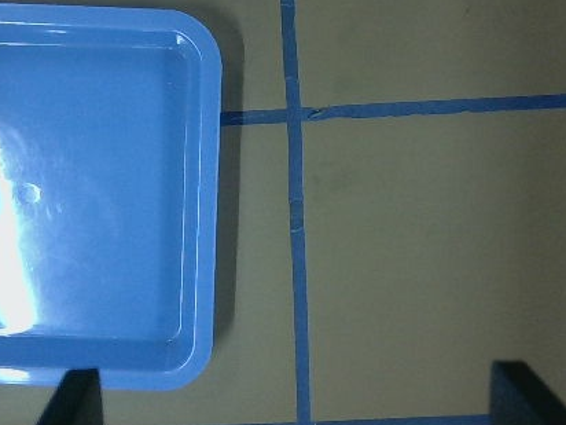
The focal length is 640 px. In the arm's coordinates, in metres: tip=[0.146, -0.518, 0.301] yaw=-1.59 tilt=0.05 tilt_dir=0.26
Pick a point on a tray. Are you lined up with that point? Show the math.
Tray: pixel (11, 158)
Going straight down, the gripper lands at: (268, 201)
Error right in the picture ~ -0.186 m
Error up in the picture ~ 0.035 m
Picture right, in the arm's axes = (cos(yaw), sin(yaw)) = (cos(-1.59), sin(-1.59)) = (-0.019, -1.000)
Picture up, in the arm's axes = (-sin(yaw), cos(yaw)) = (1.000, -0.019)
Move = error right * picture right + error up * picture up = -0.186 * (-0.019, -1.000) + 0.035 * (1.000, -0.019) = (0.039, 0.185) m
Target = tip + move = (0.146, -0.518) + (0.039, 0.185) = (0.185, -0.333) m
Length of the move = sqrt(0.039**2 + 0.185**2) = 0.189 m
Lined up (within 0.02 m)? 0.189 >= 0.02, so no
